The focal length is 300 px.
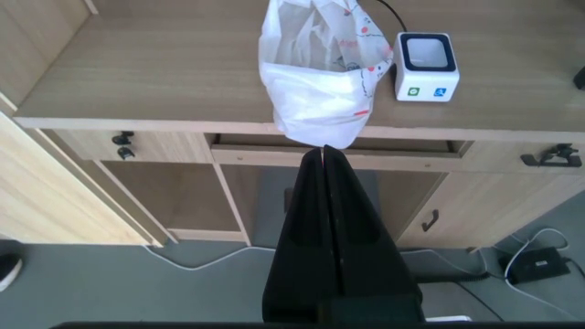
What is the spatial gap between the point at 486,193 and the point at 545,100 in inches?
9.59

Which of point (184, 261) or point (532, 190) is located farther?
point (184, 261)

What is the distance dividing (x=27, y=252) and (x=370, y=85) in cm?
138.0

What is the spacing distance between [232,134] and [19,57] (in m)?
0.402

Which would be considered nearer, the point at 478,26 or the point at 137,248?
the point at 478,26

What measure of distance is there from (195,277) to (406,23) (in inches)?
40.00

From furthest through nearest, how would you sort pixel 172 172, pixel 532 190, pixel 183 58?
pixel 172 172, pixel 532 190, pixel 183 58

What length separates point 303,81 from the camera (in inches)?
17.92

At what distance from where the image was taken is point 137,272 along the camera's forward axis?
1.098m

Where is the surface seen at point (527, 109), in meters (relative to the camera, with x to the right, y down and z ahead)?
(0.430, -0.113, 0.545)

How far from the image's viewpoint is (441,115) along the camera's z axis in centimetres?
53.4

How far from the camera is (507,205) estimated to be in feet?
2.504

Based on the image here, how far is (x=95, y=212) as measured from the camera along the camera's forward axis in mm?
857

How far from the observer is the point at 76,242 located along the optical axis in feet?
3.474

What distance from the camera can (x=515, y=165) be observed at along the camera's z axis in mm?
620

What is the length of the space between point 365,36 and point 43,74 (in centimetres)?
62.6

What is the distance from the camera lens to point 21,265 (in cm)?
112.8

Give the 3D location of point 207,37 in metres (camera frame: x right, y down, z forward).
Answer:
(-0.181, -0.294, 0.668)

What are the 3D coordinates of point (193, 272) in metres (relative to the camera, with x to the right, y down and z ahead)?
(-0.346, 0.364, 1.093)

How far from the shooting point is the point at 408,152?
0.615 metres

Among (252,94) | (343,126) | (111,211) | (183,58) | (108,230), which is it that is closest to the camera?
(343,126)

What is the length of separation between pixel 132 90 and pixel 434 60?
551mm
